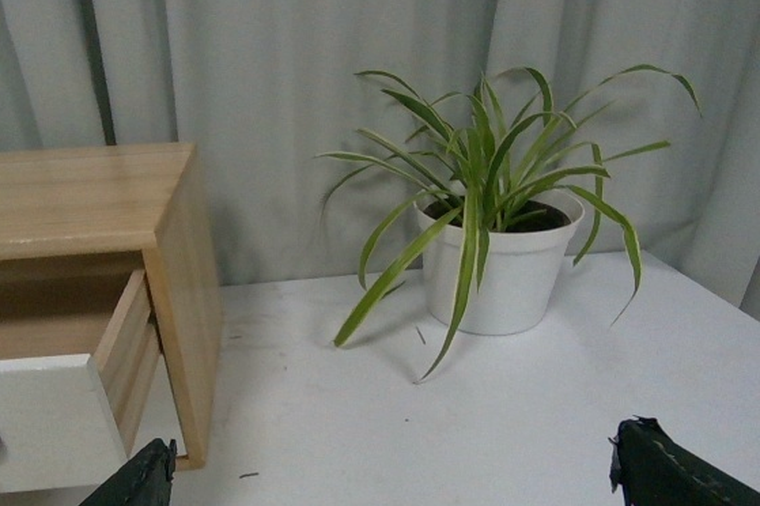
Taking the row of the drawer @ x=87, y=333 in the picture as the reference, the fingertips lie below it.
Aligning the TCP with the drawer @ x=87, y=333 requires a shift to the left.
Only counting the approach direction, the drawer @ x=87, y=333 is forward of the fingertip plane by 24.4 cm.
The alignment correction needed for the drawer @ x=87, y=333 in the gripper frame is 17.5 cm to the left and 12.7 cm down.
